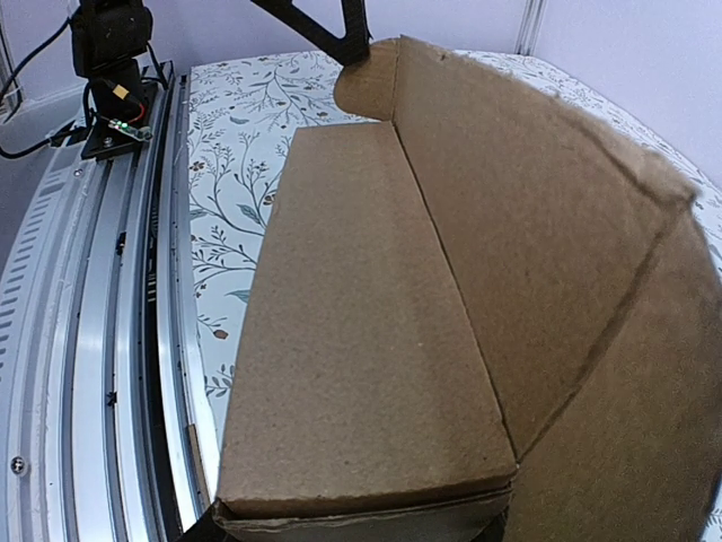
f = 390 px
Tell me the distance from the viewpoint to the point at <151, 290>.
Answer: About 0.239m.
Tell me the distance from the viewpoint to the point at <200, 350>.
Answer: About 0.199m.
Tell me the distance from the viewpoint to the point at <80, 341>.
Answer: About 0.189m.
